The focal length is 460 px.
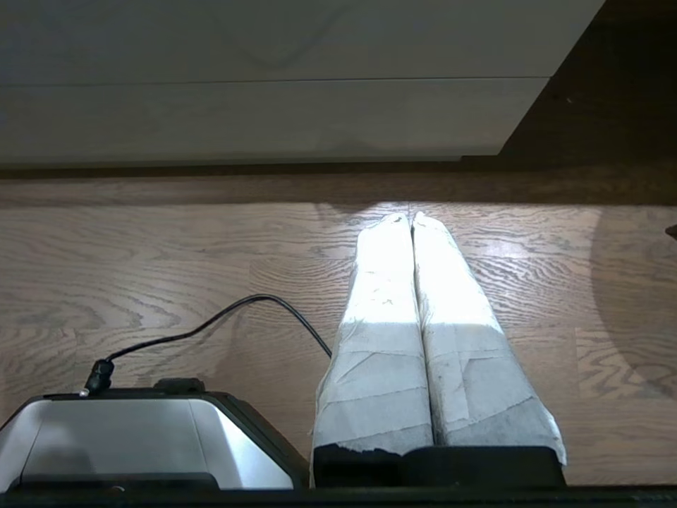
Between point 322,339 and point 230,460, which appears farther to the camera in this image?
point 322,339

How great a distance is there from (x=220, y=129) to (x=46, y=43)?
9.43 inches

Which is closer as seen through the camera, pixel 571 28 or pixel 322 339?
pixel 571 28

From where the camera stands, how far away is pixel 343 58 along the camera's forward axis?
0.509 meters

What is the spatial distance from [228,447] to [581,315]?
633mm

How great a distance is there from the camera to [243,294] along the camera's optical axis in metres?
0.856

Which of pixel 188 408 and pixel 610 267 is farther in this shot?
pixel 610 267

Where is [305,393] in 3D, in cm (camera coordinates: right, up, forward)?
(-5.6, -24.8, 81.1)

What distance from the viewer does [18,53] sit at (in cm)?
51.7

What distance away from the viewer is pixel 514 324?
2.616 feet

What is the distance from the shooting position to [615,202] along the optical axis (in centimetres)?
82.0

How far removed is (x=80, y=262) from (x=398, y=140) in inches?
25.36

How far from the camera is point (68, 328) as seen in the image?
87.5cm

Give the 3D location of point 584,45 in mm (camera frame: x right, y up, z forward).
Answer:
(501, 425, 880)

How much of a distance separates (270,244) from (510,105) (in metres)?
0.487

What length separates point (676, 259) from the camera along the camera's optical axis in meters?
0.793

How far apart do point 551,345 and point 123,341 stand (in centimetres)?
78.5

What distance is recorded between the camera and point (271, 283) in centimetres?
85.5

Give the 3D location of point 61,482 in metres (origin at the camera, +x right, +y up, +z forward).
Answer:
(-0.340, -0.282, 0.575)

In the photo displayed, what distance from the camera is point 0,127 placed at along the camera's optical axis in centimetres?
69.7

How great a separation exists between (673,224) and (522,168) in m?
0.301
